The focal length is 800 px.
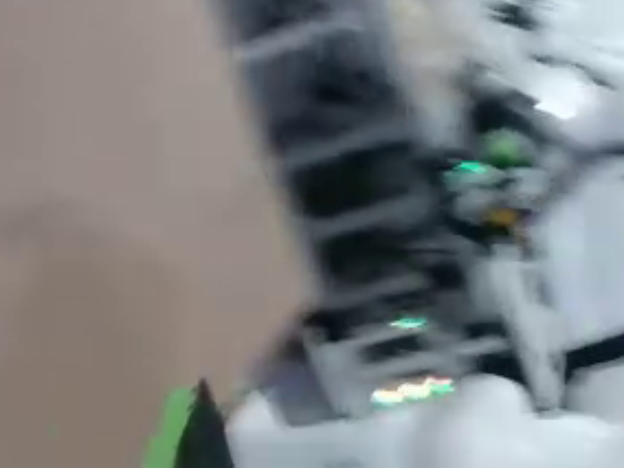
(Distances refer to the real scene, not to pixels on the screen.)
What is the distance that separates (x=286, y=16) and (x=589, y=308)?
6.808ft

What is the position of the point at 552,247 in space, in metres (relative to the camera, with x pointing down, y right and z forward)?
(0.061, 0.906, 2.924)

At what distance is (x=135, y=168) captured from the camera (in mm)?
856

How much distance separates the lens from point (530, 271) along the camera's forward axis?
2983 mm

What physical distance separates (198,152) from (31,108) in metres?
0.284

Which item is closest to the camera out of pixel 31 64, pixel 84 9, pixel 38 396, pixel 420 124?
pixel 38 396

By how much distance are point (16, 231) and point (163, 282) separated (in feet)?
0.699

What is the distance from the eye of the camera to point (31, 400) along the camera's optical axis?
648 mm

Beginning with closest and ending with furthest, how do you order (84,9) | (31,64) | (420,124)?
1. (31,64)
2. (84,9)
3. (420,124)

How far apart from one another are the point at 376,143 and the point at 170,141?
2377 mm

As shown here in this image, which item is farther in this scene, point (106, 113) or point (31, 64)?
point (106, 113)

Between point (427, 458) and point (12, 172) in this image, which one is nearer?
point (12, 172)

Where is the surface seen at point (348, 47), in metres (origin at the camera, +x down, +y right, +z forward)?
(-1.011, 0.189, 4.241)

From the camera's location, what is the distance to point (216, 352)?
2.992 ft

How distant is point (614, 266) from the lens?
2.852 m

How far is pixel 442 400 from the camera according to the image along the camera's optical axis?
0.980 metres

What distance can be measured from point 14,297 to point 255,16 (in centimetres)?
313.1

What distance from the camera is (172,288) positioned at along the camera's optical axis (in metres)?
0.871

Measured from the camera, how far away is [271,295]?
3.475 ft

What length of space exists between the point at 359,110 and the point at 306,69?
1.961 ft

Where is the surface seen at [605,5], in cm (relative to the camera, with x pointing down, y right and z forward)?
(-126.0, 162.7, 409.2)

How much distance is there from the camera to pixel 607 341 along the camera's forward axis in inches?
114.17
